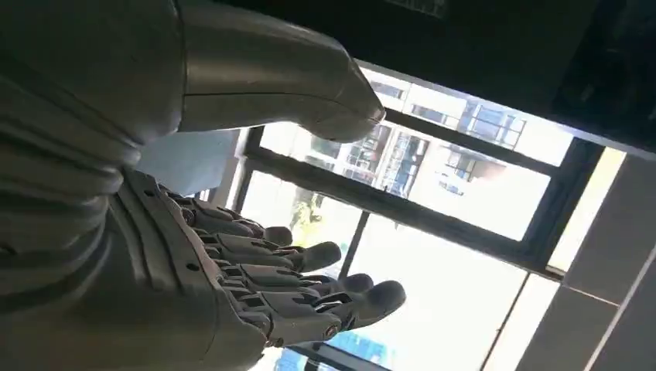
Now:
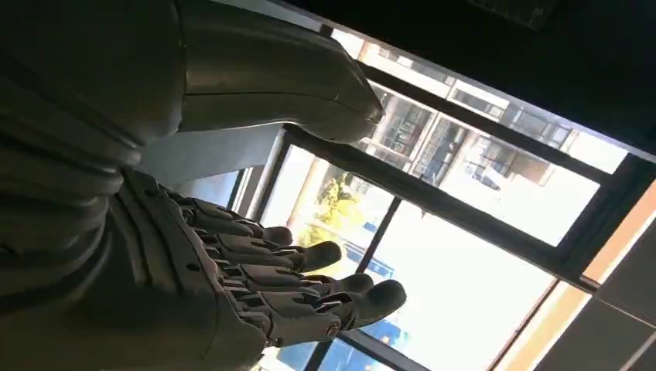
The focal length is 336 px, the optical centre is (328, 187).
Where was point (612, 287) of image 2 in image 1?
[576, 273]
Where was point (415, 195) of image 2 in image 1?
[385, 208]
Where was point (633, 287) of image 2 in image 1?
[594, 270]
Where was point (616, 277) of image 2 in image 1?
[578, 263]
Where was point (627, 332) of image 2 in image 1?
[596, 314]
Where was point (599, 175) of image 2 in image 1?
[549, 169]
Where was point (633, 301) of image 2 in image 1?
[596, 283]
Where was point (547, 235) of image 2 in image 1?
[511, 231]
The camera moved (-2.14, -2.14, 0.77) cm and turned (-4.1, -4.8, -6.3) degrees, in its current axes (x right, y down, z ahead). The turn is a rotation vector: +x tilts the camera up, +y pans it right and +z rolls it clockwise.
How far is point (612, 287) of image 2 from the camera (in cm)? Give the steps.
Match in image 1: (576, 273)
Lens distortion: small
With the camera's turn undone = (576, 273) rotated by (4.1, 4.8, 6.3) degrees = (606, 282)
Disparity in x = 606 − 612 = -6 px, too small to triangulate
Depth by eye ≈ 171.6 cm
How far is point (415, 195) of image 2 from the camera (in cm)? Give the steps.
Match in image 1: (385, 208)
Lens distortion: small
With the camera's turn undone = (385, 208) rotated by (4.1, 4.8, 6.3) degrees = (413, 192)
Disparity in y = 192 − 195 = -3 px, too small to triangulate
Depth by eye ≈ 204.8 cm
